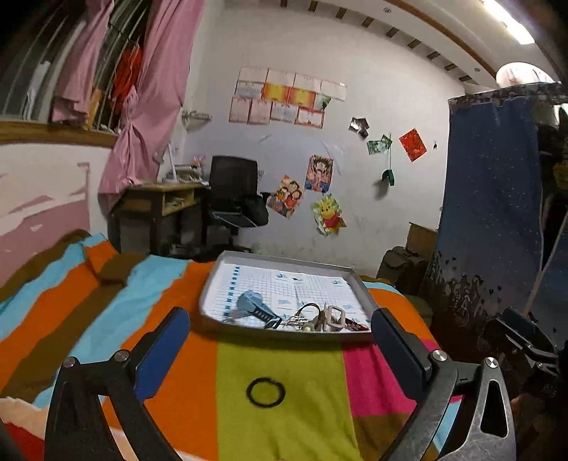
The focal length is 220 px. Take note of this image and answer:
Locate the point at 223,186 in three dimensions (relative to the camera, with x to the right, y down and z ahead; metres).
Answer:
(-0.503, -0.531, 1.820)

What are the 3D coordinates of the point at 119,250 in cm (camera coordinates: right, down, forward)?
(-95.7, 1.9, 104.3)

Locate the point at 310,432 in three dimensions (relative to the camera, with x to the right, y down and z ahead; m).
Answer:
(0.046, 0.285, 0.244)

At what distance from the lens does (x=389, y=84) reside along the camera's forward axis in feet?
5.991

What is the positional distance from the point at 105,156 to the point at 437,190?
3291mm

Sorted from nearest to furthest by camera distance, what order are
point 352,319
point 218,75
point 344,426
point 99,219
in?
point 344,426 < point 352,319 < point 99,219 < point 218,75

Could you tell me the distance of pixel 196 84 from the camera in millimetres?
1718

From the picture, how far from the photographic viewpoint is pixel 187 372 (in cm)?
27.4

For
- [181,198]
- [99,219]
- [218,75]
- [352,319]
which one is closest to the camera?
[352,319]

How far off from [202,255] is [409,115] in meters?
2.853

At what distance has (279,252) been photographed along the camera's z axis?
233.4 centimetres

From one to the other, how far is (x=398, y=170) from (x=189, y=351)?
102.19 inches

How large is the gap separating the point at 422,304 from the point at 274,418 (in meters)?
1.205

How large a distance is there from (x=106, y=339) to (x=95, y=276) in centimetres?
42.6

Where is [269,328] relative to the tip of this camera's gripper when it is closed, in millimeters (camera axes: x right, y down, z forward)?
(-18, 96, 206)

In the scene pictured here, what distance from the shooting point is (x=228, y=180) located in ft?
6.073

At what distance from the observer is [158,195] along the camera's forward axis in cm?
96.3

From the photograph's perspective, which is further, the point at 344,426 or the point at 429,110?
the point at 429,110

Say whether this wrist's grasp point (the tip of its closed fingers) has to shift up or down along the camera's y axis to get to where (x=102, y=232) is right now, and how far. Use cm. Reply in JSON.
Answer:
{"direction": "up", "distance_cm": 11.9}

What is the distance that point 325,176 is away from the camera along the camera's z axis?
2132mm

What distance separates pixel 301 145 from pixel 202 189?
3.552 ft

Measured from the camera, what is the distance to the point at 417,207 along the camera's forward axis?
2.273 meters

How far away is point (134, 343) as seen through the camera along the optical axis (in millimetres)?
297

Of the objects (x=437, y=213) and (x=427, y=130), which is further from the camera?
(x=437, y=213)

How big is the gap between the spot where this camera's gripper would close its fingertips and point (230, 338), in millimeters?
252

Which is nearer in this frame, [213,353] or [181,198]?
[213,353]

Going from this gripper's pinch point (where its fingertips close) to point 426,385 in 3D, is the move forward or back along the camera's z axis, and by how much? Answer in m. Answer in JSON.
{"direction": "back", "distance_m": 0.077}
